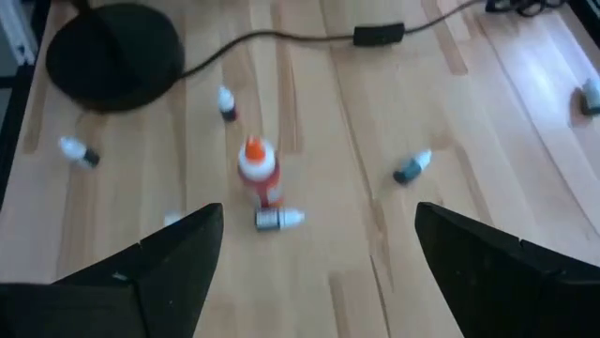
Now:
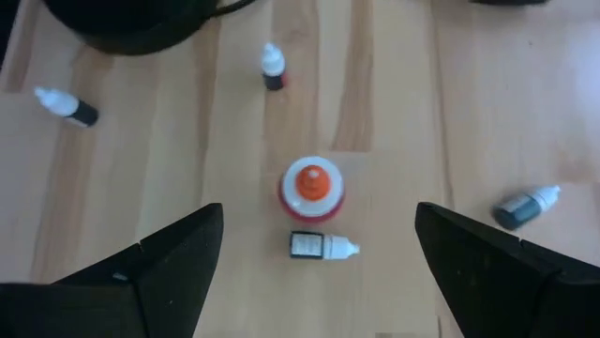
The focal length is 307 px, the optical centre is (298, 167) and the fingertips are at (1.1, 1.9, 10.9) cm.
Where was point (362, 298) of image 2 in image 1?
[312, 251]
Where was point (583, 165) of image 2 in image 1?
[445, 136]
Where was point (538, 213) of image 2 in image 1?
[419, 171]
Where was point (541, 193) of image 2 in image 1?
[419, 157]
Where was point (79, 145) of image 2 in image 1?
[86, 181]
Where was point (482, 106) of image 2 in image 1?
[374, 109]
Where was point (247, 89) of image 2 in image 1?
[210, 123]
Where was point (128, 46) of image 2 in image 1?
[119, 106]
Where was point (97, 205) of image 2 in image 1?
[105, 222]
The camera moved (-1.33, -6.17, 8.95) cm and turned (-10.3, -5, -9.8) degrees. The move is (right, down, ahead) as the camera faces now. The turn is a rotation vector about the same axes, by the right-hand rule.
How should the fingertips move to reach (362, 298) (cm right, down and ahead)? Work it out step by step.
Same point in image 1: (312, 251)
Lens distortion: small
Corrected for the turn = (312, 251) rotated by (10.3, 5, 9.8) degrees = (329, 198)
Parallax in y = 198 - 298 = -100 px
Pixels from centre = 198 - 167 = 31 px
Depth = (focal length * move down - pixels from centre * move ahead) / parallax = (307 * (-6.17) - 31 * 8.95) / (-100) = (-1894.19 - 277.45) / (-100) = -2171.64 / (-100) = 21.7 cm
Right of the camera = (x - centre x) * depth / focal length = (362 - 298) * 21.7 / 307 = 4.5 cm
Down from the camera = (y - centre y) * depth / focal length = (298 - 167) * 21.7 / 307 = 9.3 cm
From the fingertips = (right, down, depth) - fingertips = (4.5, 9.3, 21.7) - (1.1, 1.9, 10.9) = (3.4, 7.4, 10.8) cm
Is that point where the fingertips would close? no
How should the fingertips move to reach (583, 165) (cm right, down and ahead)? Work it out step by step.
Same point in image 1: (445, 136)
Lens distortion: small
Corrected for the turn = (445, 136) rotated by (10.3, 5, 9.8) degrees = (493, 106)
Parallax in x = 493 - 583 = -90 px
Pixels from centre = 493 - 298 = 195 px
Depth = (focal length * move right - pixels from centre * move ahead) / parallax = (307 * (-1.33) - 195 * 8.95) / (-90) = (-408.31 - 1745.25) / (-90) = -2153.56 / (-90) = 23.9 cm
Right of the camera ~ 22.5 cm
Down from the camera ~ -0.1 cm
From the fingertips = (right, down, depth) - fingertips = (22.5, -0.1, 23.9) - (1.1, 1.9, 10.9) = (21.4, -2.0, 13.0) cm
Is that point where the fingertips would close? no
